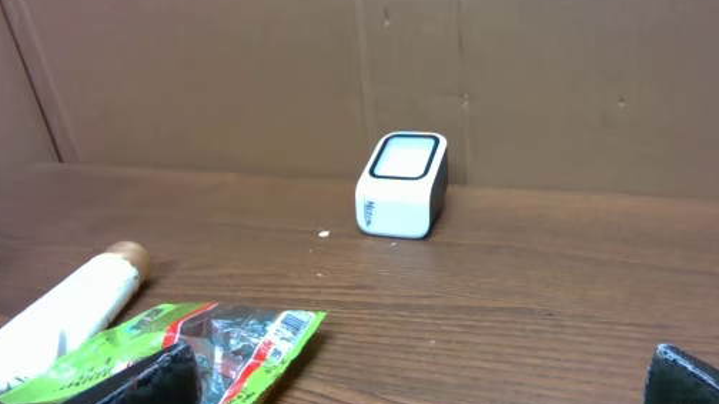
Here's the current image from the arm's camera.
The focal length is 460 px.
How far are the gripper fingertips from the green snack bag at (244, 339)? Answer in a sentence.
I'd put it at 11.7 inches.
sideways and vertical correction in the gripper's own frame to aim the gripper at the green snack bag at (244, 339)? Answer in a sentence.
It's 5.3 inches left and 6.8 inches down in the gripper's frame.
